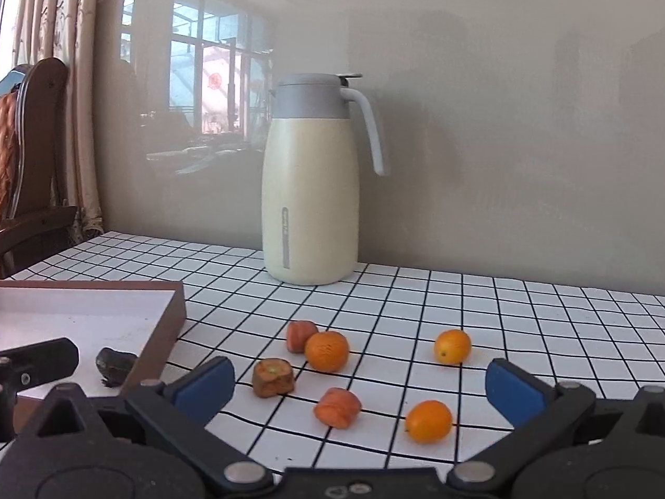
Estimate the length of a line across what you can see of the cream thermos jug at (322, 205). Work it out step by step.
Physical size ≈ 26.7 cm
Opposite edges: (319, 284), (328, 74)
Apparent size = √((328 − 319)² + (284 − 74)²) = 210 px
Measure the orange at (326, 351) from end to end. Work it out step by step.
Physical size ≈ 3.9 cm
Opposite edges: (304, 351), (348, 351)
Apparent size = 348 − 304 = 44 px
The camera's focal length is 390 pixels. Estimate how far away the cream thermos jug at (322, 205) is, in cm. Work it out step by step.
Depth = focal length × physical size ÷ apparent size = 390 × 26.7 ÷ 210 = 49.6 cm
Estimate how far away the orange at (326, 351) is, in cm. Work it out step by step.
Depth = focal length × physical size ÷ apparent size = 390 × 3.9 ÷ 44 = 34.6 cm
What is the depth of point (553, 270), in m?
0.56
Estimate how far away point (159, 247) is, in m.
0.63
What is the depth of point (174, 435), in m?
0.06
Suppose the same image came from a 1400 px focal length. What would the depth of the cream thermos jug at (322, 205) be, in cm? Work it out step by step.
Depth = focal length × physical size ÷ apparent size = 1400 × 26.7 ÷ 210 = 178.0 cm
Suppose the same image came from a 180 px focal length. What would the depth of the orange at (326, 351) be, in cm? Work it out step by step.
Depth = focal length × physical size ÷ apparent size = 180 × 3.9 ÷ 44 = 16.0 cm
